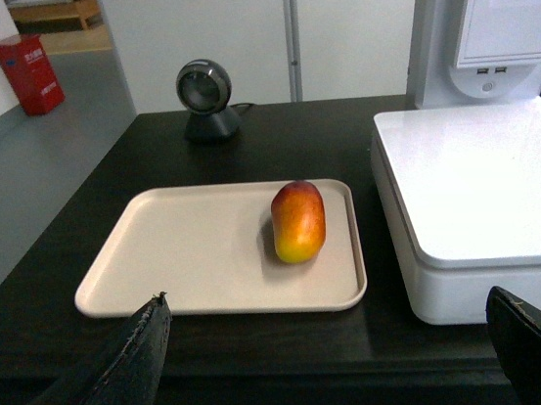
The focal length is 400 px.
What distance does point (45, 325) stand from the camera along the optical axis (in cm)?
40.5

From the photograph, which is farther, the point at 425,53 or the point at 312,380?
the point at 425,53

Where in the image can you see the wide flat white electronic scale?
(486, 193)

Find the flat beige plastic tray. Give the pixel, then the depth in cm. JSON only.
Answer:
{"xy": [182, 262], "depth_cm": 45.1}

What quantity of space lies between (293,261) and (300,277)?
0.061ft

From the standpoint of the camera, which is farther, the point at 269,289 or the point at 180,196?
the point at 180,196

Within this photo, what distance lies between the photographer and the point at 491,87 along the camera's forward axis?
1.799 ft

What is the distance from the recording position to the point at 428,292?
1.024 feet

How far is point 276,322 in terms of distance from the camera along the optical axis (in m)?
0.372

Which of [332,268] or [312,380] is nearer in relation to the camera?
[312,380]

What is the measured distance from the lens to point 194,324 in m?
0.382

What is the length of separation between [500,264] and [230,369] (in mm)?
238

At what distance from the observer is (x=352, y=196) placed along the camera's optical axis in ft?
1.684

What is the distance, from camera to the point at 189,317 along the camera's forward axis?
38.9 centimetres

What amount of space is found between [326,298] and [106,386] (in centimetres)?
32.6

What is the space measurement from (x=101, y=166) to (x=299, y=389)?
0.506 m

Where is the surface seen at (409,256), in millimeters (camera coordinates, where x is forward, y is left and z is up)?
(335, -121, -47)

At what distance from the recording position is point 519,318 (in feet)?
0.269

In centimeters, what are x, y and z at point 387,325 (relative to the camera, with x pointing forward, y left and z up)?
(35.2, -10.7, -11.3)
